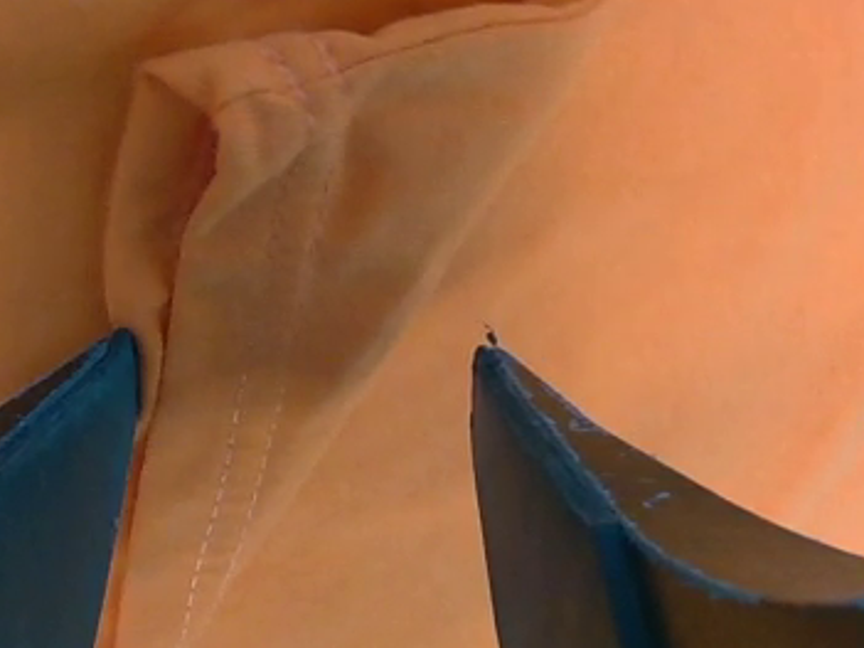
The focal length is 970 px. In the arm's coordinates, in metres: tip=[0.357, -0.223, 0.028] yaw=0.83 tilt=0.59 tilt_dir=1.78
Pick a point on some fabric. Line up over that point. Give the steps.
Fabric: pixel (308, 20)
Going straight down, the gripper lands at: (286, 339)
Error right in the image ≈ 0.006 m
Error up in the image ≈ 0.050 m
Image right, in the arm's axes = (cos(yaw), sin(yaw)) = (cos(0.83), sin(0.83)) = (0.675, 0.738)
Image up, in the arm's axes = (-sin(yaw), cos(yaw)) = (-0.738, 0.675)
Move = error right × image right + error up × image up = 0.006 × (0.675, 0.738) + 0.050 × (-0.738, 0.675) = (-0.033, 0.038) m
New position = tip + move = (0.357, -0.223) + (-0.033, 0.038) = (0.324, -0.185) m
Distance to move = √((-0.033)² + 0.038²) = 0.050 m
Already lined up (within 0.02 m)? 0.050 ≥ 0.02, so no
